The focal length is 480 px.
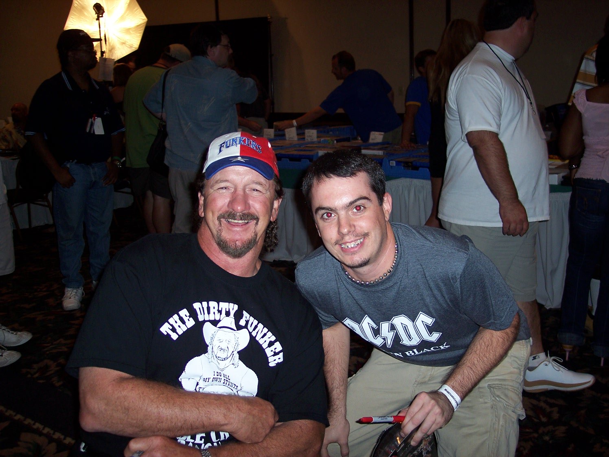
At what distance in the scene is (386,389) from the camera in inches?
72.2

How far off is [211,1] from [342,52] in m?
5.93

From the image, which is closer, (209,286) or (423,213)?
(209,286)

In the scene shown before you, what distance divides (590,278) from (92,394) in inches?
103

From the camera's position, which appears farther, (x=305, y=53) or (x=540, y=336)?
(x=305, y=53)

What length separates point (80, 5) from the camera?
667cm

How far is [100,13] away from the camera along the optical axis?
6.40m

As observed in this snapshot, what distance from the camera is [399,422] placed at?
1.44 meters

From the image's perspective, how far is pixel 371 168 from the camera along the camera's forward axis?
158cm

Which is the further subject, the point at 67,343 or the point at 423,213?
the point at 423,213

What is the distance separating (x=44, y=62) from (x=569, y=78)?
11585mm

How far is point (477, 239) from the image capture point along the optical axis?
7.43ft

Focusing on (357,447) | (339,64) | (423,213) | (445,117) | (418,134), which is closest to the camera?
(357,447)

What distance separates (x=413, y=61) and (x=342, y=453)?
27.3ft

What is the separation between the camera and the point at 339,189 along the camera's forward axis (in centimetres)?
150

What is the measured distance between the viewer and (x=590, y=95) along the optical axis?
2.47m

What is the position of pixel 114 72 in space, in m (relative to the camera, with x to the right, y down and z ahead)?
(-2.54, -2.07, 6.42)

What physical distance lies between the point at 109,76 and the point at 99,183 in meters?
2.40

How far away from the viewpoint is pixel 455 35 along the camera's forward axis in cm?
298

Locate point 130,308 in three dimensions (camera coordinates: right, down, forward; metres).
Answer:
(-0.46, 0.21, 1.28)

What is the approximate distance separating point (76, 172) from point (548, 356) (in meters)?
3.23

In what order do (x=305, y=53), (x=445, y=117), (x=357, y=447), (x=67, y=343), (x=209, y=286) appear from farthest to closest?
(x=305, y=53) → (x=67, y=343) → (x=445, y=117) → (x=357, y=447) → (x=209, y=286)

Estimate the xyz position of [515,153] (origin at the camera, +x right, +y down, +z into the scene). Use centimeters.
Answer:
(98, -35, 223)
